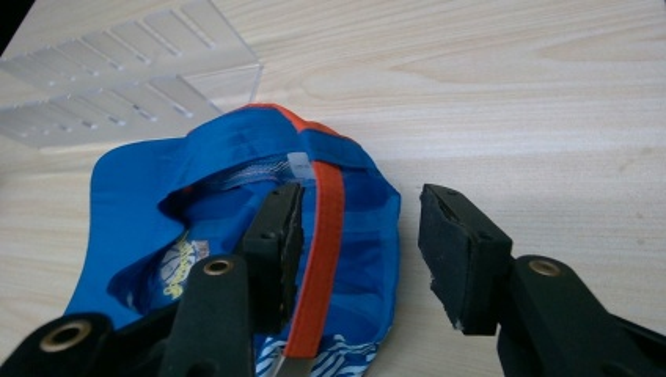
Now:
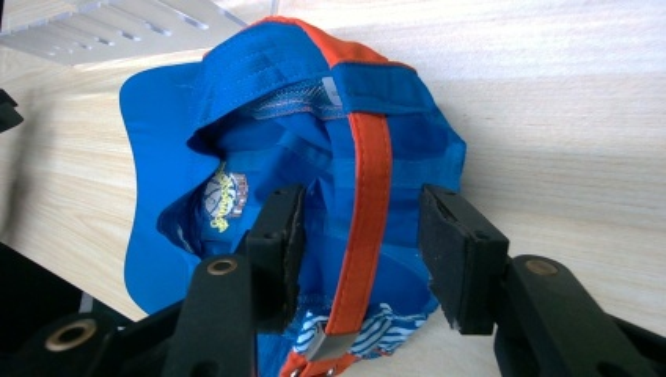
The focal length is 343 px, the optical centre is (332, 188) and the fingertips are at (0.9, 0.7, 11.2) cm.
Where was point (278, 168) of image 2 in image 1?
[243, 225]
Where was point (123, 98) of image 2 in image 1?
[98, 168]
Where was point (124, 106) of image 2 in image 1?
[97, 175]
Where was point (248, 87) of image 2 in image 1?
[224, 157]
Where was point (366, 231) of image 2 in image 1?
[325, 253]
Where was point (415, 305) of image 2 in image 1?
[364, 337]
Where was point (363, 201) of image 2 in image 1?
[322, 227]
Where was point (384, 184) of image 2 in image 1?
[339, 216]
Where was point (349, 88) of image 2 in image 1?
[313, 145]
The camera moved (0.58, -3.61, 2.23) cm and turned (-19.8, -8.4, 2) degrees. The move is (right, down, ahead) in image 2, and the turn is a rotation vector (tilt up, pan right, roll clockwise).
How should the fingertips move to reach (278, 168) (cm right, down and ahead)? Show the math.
In image 1: (243, 225)
Lens distortion: small
With the camera's turn undone = (243, 225) rotated by (19.8, 8.4, -2) degrees = (293, 107)
Shift in y = 107 - 168 = -61 px
Pixels from centre = 107 - 188 = -81 px
Depth = (focal length · move down - pixels from centre · move ahead) / shift = (343 · (-3.61) - (-81) · 2.23) / (-61) = (-1238.23 - (-180.63)) / (-61) = -1057.6 / (-61) = 17.3 cm
Right of the camera = (x - centre x) · depth / focal length = (278 - 332) · 17.3 / 343 = -2.7 cm
Down from the camera = (y - centre y) · depth / focal length = (168 - 188) · 17.3 / 343 = -1.0 cm
From the fingertips = (right, down, depth) - fingertips = (-2.7, -1.0, 17.3) - (0.9, 0.7, 11.2) = (-3.6, -1.7, 6.1) cm
Would closing now pinch that exact spot? no
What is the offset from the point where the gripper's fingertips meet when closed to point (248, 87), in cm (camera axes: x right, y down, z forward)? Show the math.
In image 1: (224, 157)
Lens distortion: small
With the camera's turn undone = (224, 157) rotated by (19.8, 8.4, -2) degrees = (267, 35)
Shift in y = 35 - 87 = -52 px
Pixels from centre = 35 - 188 = -153 px
Depth = (focal length · move down - pixels from centre · move ahead) / shift = (343 · (-3.61) - (-153) · 2.23) / (-52) = (-1238.23 - (-341.19)) / (-52) = -897.04 / (-52) = 17.3 cm
Right of the camera = (x - centre x) · depth / focal length = (248 - 332) · 17.3 / 343 = -4.2 cm
Down from the camera = (y - centre y) · depth / focal length = (87 - 188) · 17.3 / 343 = -5.1 cm
From the fingertips = (right, down, depth) - fingertips = (-4.2, -5.1, 17.3) - (0.9, 0.7, 11.2) = (-5.1, -5.8, 6.1) cm
Would closing now pinch that exact spot? no
